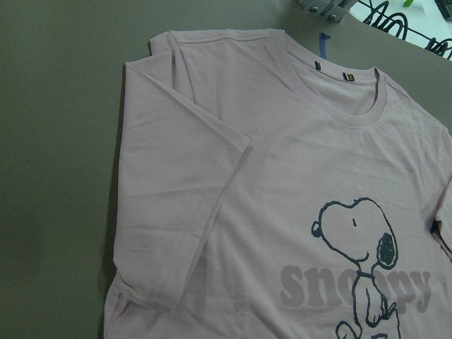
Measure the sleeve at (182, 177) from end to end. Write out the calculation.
Real span ~ 18.3 cm
Edges: (173, 309), (188, 98)
Span in pixels = sqrt((188 - 173)**2 + (309 - 98)**2) = 212 px
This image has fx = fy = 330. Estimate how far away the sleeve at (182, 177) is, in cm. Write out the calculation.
Distance = focal length * real span / span in pixels = 330 * 18.3 / 212 = 28.5 cm
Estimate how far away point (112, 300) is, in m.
0.229
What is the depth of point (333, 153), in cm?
37.3
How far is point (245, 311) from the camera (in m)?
0.269
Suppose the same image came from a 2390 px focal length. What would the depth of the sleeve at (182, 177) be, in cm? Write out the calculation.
Distance = focal length * real span / span in pixels = 2390 * 18.3 / 212 = 206.3 cm
